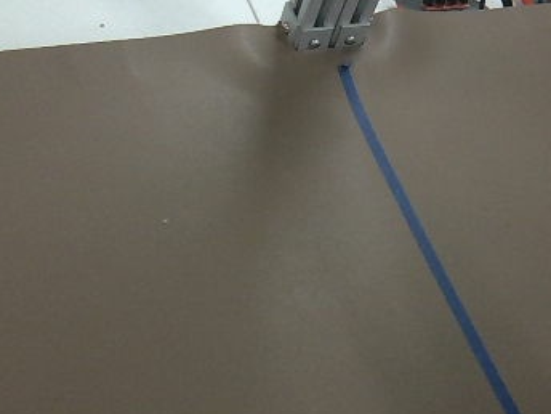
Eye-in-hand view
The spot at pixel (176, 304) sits four hundred fifty-nine millimetres from the camera.
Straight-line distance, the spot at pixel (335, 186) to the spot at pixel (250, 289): one hundred five millimetres.
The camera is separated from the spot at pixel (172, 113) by five hundred thirty-two millimetres.
